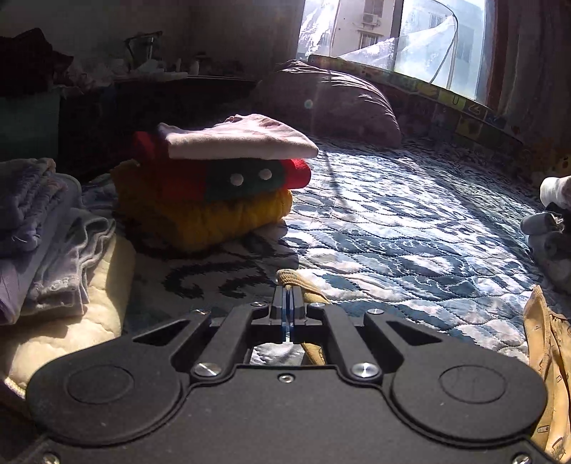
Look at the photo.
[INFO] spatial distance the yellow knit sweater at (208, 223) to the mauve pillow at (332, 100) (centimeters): 96
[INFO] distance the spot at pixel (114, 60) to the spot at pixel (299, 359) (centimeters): 138
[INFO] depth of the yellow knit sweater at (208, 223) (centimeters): 26
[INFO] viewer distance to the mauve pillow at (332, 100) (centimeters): 101
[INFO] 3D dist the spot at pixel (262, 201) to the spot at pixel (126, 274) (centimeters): 17
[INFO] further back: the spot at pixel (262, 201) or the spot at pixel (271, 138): spot at pixel (262, 201)
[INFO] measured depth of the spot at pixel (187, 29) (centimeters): 147
